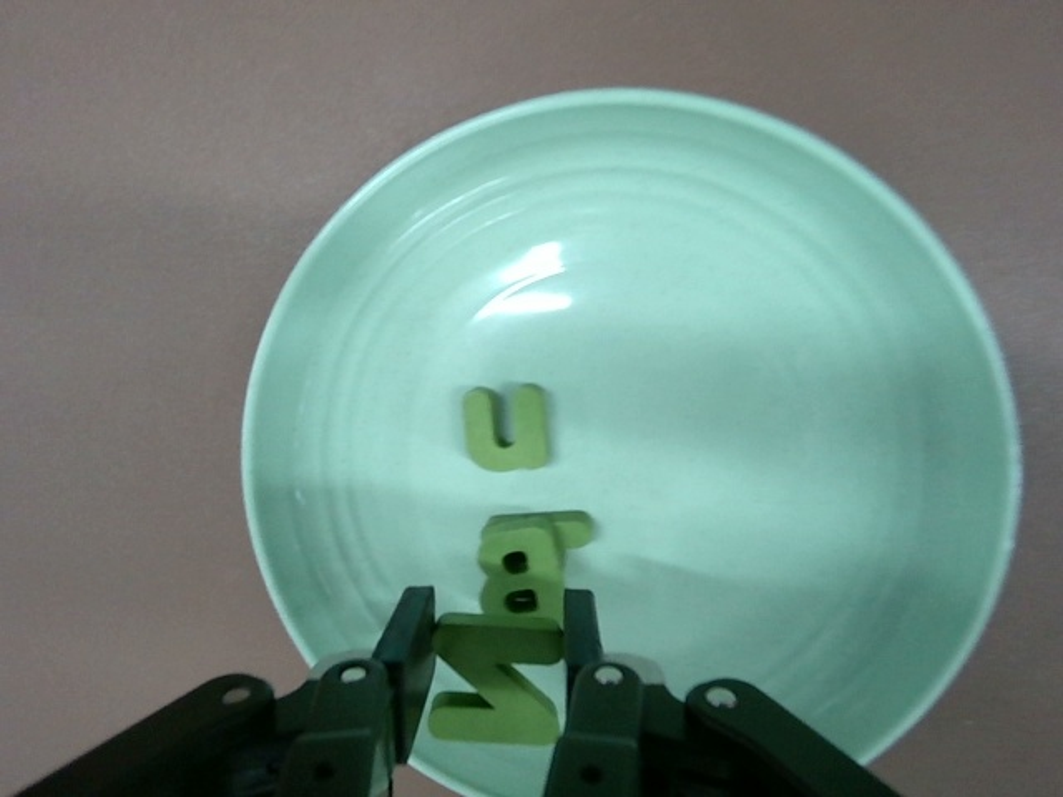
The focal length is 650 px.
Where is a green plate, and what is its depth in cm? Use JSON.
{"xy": [746, 332], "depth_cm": 17.7}
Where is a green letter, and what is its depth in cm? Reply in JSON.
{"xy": [492, 698], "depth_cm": 14.8}
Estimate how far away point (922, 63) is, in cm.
16.5
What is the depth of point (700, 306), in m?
0.177
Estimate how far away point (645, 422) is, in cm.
18.5
